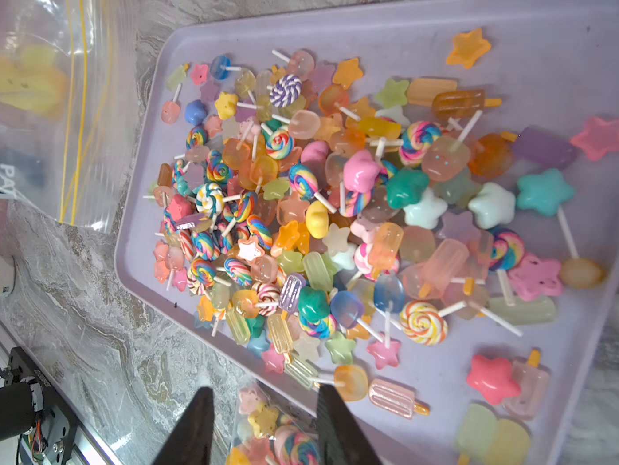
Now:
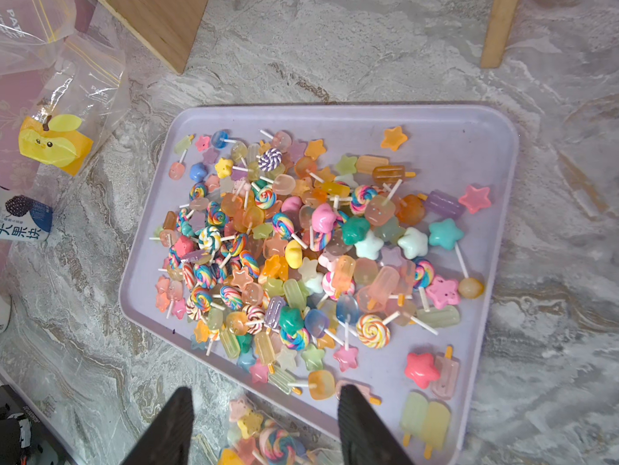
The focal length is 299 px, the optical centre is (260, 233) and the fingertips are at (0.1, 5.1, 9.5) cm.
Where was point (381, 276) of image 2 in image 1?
[441, 253]
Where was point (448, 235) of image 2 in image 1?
[550, 194]
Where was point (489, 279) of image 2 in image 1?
[617, 261]
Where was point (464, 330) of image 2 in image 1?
[563, 331]
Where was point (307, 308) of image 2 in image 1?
[335, 290]
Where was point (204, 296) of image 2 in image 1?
[206, 269]
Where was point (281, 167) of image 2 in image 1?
[301, 101]
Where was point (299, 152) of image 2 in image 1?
[326, 78]
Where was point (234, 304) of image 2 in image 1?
[242, 280]
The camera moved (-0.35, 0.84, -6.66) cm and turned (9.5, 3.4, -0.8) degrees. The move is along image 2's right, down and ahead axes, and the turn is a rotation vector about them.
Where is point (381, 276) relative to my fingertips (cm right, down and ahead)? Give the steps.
In image 1: (441, 253)
Lens distortion: small
With the camera's turn undone = (441, 253) rotated by (-9.5, -3.4, 0.8) degrees = (421, 305)
Disparity in x = 421 - 381 = 40 px
Pixels from centre = 421 - 260 = 161 px
Depth = (focal length × move right - pixels from centre × move ahead) / disparity = (299 × (-0.35) - 161 × (-6.66)) / 40 = (-104.65 - (-1072.26)) / 40 = 967.61 / 40 = 24.2 cm
Right of the camera ≈ 9.7 cm
Down from the camera ≈ 3.3 cm
From the fingertips = (right, down, depth) - fingertips = (9.7, 3.3, 24.2) - (0.1, 5.1, 9.5) = (9.6, -1.8, 14.7) cm
Would closing now pinch that exact spot? no
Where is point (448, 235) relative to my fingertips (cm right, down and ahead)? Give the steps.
In image 1: (550, 194)
Lens distortion: small
With the camera's turn undone = (550, 194) rotated by (-9.5, -3.4, 0.8) degrees = (516, 248)
Disparity in x = 516 - 448 = 68 px
Pixels from centre = 516 - 260 = 256 px
Depth = (focal length × move right - pixels from centre × move ahead) / disparity = (299 × (-0.35) - 256 × (-6.66)) / 68 = (-104.65 - (-1704.96)) / 68 = 1600.31 / 68 = 23.5 cm
Right of the camera = (x - centre x) × depth / focal length = (448 - 260) × 23.5 / 299 = 14.8 cm
Down from the camera = (y - centre y) × depth / focal length = (235 - 233) × 23.5 / 299 = 0.2 cm
From the fingertips = (right, down, depth) - fingertips = (14.8, 0.2, 23.5) - (0.1, 5.1, 9.5) = (14.7, -4.9, 14.0) cm
Would closing now pinch that exact spot? no
